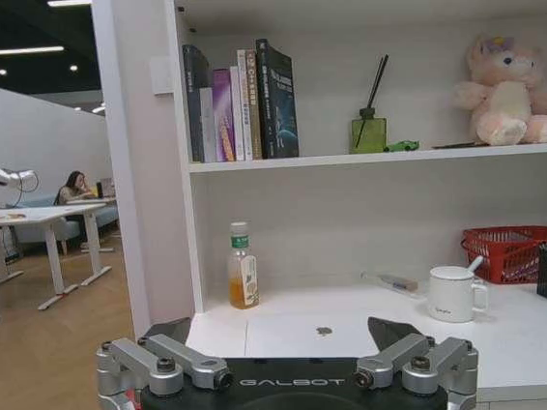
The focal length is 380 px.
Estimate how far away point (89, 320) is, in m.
2.661
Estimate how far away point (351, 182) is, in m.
1.011
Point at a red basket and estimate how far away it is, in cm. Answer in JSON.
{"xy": [508, 248], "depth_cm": 87.6}
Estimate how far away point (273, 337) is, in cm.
70.3
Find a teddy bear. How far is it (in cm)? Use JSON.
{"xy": [513, 113], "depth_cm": 85.3}
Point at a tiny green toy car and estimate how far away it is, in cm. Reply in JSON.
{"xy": [412, 144], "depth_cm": 79.9}
